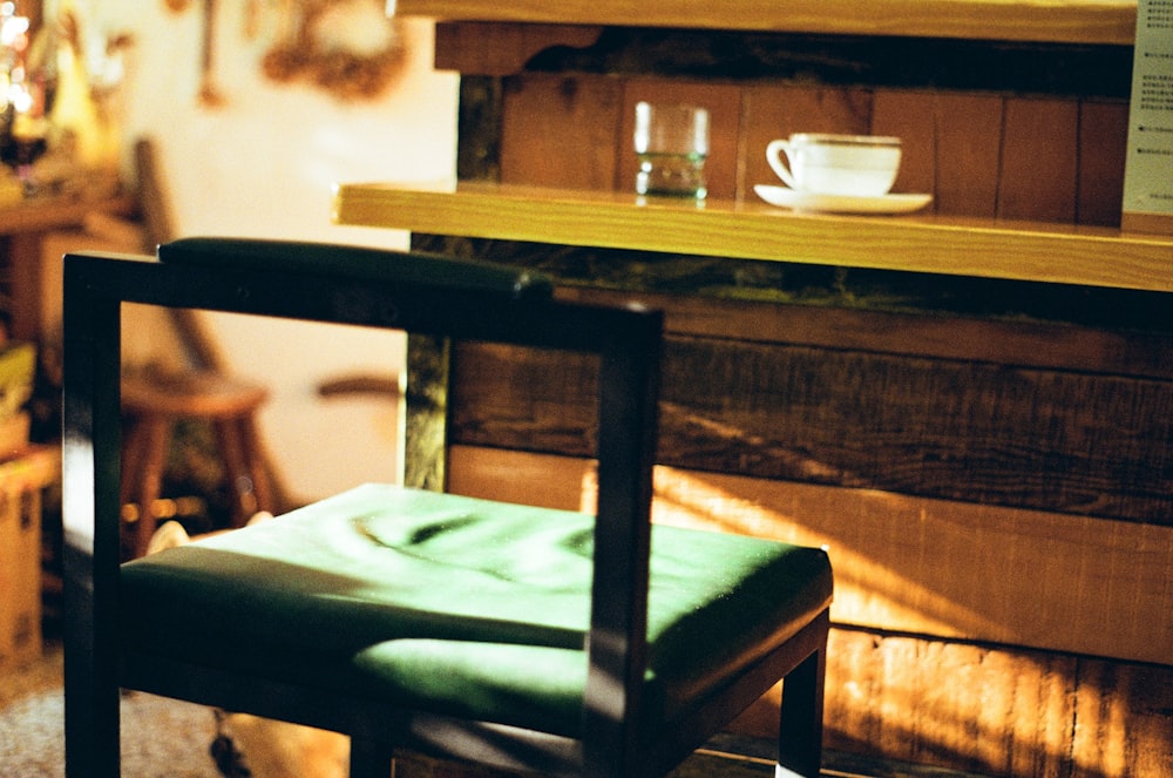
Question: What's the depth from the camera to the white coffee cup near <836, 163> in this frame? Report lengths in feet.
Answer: 6.3 feet

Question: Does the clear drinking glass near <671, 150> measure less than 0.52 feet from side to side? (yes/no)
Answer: Yes

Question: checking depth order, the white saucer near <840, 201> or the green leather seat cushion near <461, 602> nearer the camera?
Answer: The green leather seat cushion

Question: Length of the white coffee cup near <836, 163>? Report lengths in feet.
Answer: 0.4 feet

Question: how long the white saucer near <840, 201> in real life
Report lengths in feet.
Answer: 0.5 feet

